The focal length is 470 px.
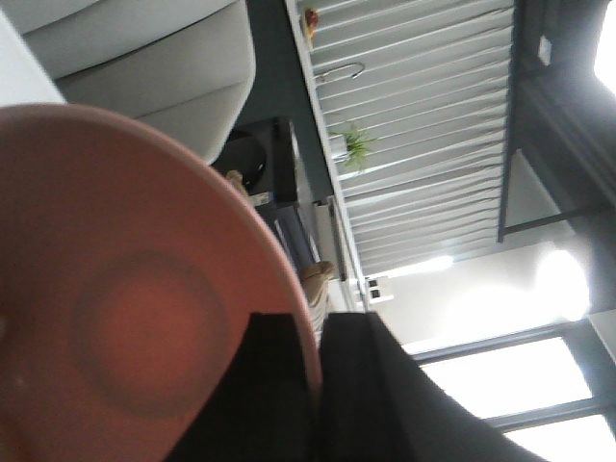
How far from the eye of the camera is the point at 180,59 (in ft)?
3.27

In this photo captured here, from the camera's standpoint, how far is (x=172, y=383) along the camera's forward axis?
0.16m

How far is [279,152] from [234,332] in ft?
6.22

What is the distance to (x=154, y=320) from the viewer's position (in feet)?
0.53

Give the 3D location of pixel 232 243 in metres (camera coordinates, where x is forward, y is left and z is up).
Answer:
(0.141, 0.022, -0.007)

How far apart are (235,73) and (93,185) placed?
37.79 inches

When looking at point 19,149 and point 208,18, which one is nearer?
point 19,149

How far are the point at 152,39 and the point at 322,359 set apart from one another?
100.4 centimetres

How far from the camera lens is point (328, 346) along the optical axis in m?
0.10

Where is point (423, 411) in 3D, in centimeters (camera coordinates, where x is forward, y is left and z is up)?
(7.9, -1.9, -3.2)

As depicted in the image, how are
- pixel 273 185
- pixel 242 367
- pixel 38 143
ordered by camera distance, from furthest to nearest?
pixel 273 185
pixel 38 143
pixel 242 367

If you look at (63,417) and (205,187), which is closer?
(205,187)

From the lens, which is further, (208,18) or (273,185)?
(273,185)

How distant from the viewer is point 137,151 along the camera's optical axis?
12.6 cm

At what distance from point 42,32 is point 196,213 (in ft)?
3.02

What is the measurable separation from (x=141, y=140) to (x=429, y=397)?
3.45 inches

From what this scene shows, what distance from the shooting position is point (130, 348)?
0.16 m

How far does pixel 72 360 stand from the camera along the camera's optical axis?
0.16 metres

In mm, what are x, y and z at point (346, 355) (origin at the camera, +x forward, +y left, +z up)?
(101, -9, -29)

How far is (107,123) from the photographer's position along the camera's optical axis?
11.3cm

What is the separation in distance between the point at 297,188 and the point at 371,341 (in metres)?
1.81

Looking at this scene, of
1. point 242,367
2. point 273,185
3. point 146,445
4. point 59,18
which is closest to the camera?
point 242,367

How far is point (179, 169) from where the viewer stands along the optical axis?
12.9 cm
